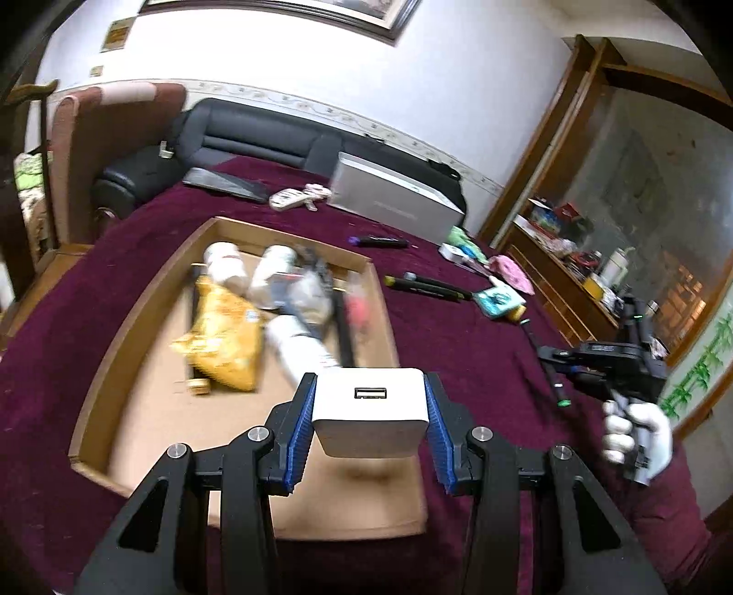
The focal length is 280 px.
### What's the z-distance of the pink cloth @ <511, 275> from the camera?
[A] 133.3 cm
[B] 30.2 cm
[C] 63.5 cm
C

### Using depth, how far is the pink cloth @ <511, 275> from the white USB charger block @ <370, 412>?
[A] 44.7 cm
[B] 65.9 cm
B

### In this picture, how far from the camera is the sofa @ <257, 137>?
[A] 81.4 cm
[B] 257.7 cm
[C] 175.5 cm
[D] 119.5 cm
D

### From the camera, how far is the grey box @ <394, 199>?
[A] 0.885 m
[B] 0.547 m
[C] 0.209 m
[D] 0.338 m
B

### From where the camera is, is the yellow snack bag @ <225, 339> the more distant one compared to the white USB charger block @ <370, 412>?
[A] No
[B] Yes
B

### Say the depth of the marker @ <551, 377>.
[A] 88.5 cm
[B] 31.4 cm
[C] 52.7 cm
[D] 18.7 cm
B

